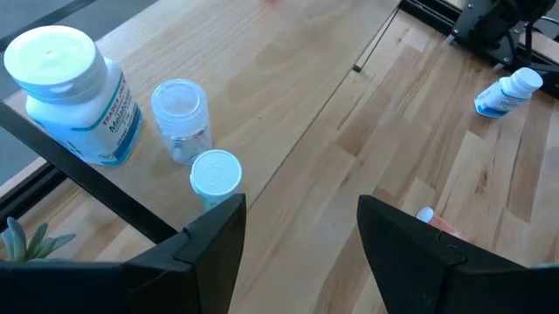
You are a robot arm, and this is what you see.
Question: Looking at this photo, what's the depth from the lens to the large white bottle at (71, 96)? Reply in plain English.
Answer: In camera coordinates, the large white bottle at (71, 96) has a depth of 0.140 m.

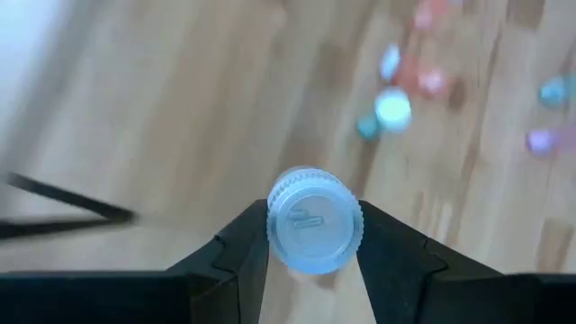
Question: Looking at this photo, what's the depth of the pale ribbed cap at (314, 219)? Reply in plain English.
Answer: In camera coordinates, the pale ribbed cap at (314, 219) has a depth of 0.094 m.

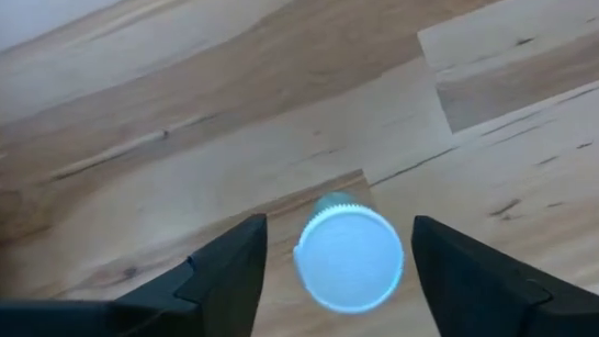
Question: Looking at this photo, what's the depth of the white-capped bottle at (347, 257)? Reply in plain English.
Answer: In camera coordinates, the white-capped bottle at (347, 257) has a depth of 0.087 m.

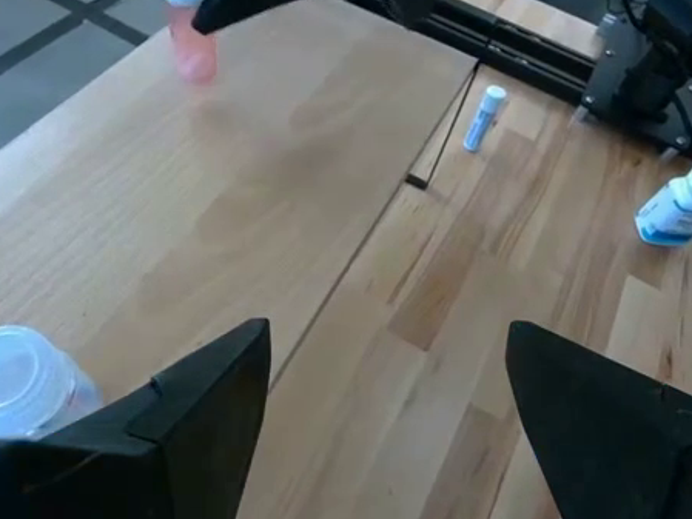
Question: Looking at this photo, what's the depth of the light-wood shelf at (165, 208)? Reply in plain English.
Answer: In camera coordinates, the light-wood shelf at (165, 208) has a depth of 0.263 m.

